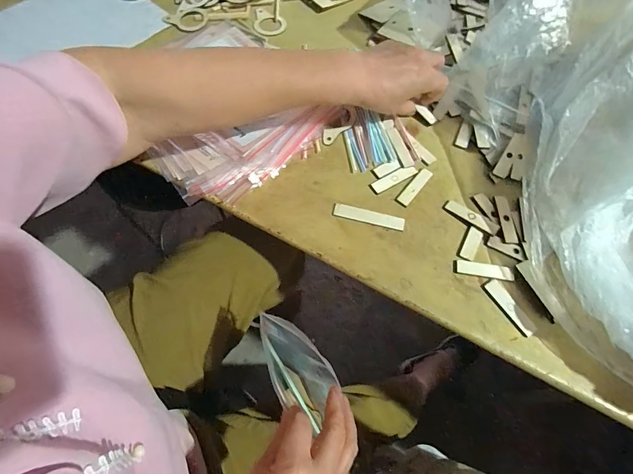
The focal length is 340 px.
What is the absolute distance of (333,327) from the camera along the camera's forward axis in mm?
1075

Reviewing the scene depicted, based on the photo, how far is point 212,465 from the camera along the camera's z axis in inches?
17.13

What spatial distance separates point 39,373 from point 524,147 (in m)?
0.51

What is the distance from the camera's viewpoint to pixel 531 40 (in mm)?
397

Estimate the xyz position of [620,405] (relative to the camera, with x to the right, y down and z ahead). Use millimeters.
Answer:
(274, 152, 309)

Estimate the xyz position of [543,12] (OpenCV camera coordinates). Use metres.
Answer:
(0.252, -0.249, 0.380)

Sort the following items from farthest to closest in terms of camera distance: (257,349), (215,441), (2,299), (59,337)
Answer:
(257,349), (215,441), (59,337), (2,299)

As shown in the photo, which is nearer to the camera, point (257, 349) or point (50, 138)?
point (50, 138)

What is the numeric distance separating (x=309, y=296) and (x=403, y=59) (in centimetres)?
85.6

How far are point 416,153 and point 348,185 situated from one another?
0.10m

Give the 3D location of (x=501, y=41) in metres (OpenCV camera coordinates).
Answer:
(0.221, -0.233, 0.409)

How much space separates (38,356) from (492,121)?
1.674 ft

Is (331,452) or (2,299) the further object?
(331,452)

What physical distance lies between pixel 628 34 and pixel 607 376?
315 millimetres

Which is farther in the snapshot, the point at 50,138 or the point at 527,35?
the point at 527,35

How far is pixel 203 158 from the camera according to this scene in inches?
15.74

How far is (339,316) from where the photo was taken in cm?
108.7

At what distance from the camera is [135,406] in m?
0.32

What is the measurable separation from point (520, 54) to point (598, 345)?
1.091 ft

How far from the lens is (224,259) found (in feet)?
1.42

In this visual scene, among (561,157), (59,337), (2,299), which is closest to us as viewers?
(2,299)

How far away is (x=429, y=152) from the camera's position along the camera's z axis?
1.405 ft

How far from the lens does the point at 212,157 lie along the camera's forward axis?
0.40 meters
